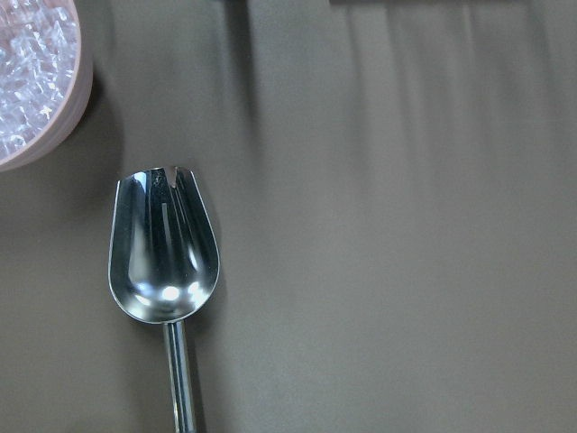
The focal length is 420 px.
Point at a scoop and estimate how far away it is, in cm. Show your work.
Pixel: (163, 263)
Opposite edges: (113, 295), (204, 301)
Size in pixels = √((204 - 113)² + (301 - 295)²) = 91 px
Real size ≈ 8.0 cm
Distance from the camera = focal length · real size / size in pixels = 420 · 8.0 / 91 = 36.9 cm
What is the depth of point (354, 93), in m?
0.43
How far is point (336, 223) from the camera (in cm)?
42.0
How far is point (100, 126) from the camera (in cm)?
41.2
